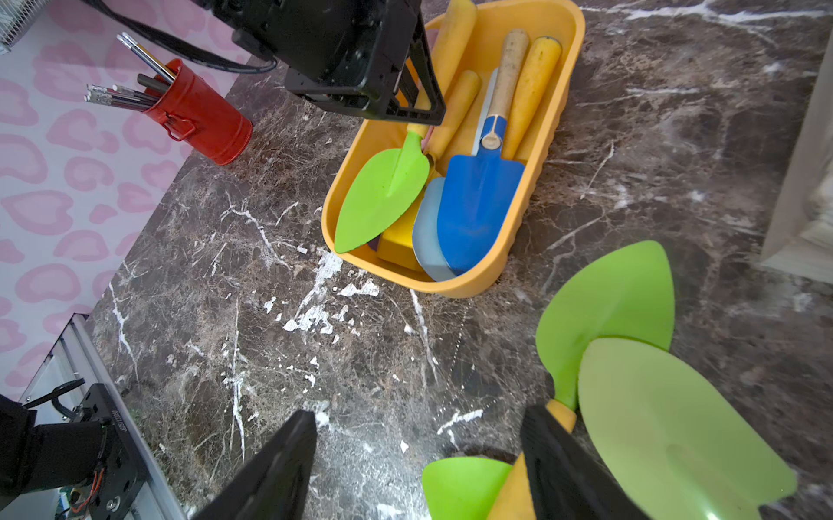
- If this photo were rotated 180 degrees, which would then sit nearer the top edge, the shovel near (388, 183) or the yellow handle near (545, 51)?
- the shovel
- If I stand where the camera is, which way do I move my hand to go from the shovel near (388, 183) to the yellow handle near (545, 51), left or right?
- right
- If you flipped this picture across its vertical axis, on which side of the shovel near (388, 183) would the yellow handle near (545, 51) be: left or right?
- left
